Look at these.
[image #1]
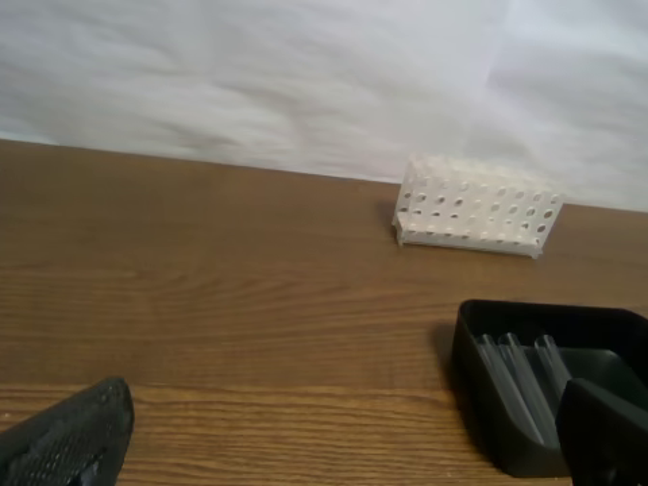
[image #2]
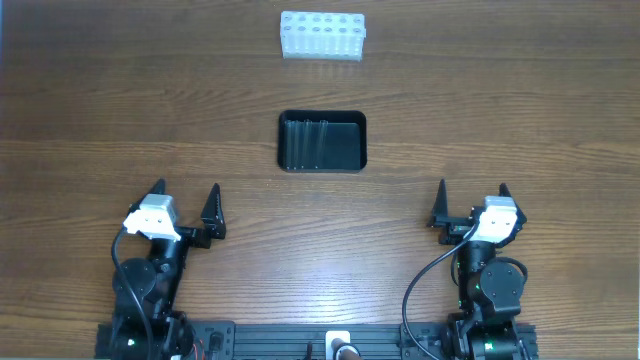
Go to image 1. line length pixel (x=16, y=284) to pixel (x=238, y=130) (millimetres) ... 332
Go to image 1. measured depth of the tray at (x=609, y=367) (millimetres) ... 367
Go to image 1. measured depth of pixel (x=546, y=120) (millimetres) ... 618
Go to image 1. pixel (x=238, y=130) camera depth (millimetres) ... 602
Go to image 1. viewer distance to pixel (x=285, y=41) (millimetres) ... 545
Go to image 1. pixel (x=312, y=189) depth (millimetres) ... 591
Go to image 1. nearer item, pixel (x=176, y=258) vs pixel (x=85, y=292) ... pixel (x=85, y=292)
